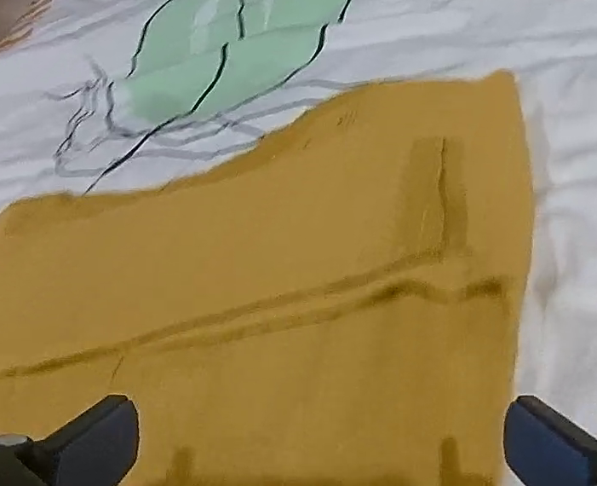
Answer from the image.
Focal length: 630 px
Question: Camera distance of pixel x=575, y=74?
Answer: 333 mm

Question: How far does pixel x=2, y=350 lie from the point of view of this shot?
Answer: 352 mm

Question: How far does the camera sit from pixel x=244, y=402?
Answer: 260 mm

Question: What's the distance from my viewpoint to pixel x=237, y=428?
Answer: 253 mm

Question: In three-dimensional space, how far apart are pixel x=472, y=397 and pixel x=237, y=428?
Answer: 96 mm

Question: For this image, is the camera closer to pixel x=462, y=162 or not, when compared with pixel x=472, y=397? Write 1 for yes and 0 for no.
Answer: 0

